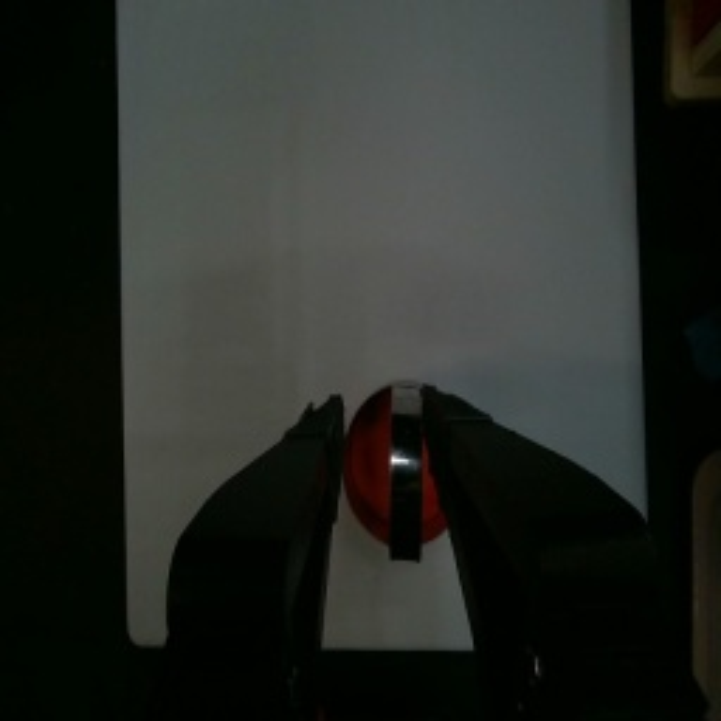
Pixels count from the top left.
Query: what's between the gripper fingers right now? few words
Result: a round red object with a shiny dark strip across it
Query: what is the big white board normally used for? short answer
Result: cutting food on
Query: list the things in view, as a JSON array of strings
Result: ["white board", "red object with a shiny strip", "black gripper fingers", "tan-edged item at top right", "tan-edged item at lower right", "dark blue item at right edge"]
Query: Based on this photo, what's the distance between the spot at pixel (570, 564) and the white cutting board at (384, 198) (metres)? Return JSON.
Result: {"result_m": 0.174}
